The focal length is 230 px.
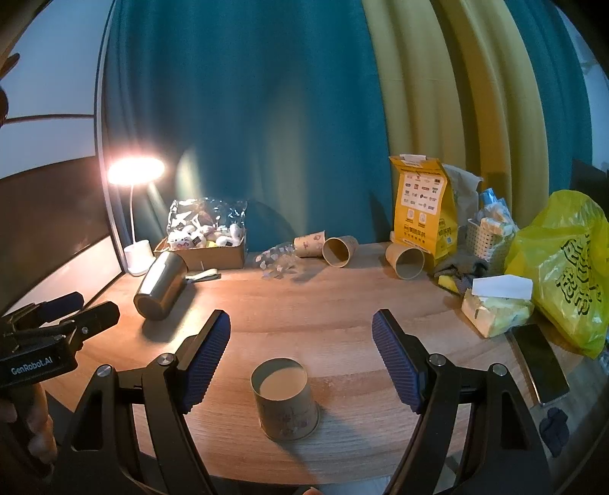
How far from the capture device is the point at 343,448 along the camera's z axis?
177 millimetres

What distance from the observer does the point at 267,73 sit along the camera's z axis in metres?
0.48

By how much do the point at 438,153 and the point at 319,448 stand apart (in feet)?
2.35

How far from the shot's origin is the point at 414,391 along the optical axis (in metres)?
0.06

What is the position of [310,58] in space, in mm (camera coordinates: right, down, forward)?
(23, -507, 468)

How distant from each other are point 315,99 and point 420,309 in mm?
552

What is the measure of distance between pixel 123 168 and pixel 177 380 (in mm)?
589

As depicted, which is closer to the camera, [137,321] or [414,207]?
[137,321]

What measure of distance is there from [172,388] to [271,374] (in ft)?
0.50

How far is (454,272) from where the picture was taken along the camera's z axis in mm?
398

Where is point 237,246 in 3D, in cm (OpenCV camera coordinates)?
(-15.8, -0.8, 56.3)

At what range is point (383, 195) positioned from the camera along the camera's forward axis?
0.65 metres

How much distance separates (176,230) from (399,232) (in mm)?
577

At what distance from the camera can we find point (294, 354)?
1.042ft

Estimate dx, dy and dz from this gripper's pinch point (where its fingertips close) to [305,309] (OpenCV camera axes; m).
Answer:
(0.006, 0.072, 0.291)

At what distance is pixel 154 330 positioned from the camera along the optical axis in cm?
35.7

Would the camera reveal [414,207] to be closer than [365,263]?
Yes

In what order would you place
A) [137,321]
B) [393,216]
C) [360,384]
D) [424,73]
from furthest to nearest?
[393,216]
[424,73]
[137,321]
[360,384]

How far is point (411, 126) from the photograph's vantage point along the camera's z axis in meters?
0.55

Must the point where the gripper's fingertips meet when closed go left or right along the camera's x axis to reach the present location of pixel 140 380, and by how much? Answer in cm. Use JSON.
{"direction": "left", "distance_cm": 6.0}

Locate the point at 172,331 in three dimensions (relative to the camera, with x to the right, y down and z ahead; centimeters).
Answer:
(-23.2, 14.8, 36.0)

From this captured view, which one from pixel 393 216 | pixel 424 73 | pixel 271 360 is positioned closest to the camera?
pixel 271 360

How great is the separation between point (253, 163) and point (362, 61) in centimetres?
43.0

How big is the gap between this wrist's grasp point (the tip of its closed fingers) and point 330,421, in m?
0.18

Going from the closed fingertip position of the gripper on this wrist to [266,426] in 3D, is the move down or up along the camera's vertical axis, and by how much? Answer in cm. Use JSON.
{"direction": "down", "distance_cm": 14.5}

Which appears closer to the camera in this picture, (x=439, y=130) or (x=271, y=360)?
(x=271, y=360)

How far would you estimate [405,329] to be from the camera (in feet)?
1.11
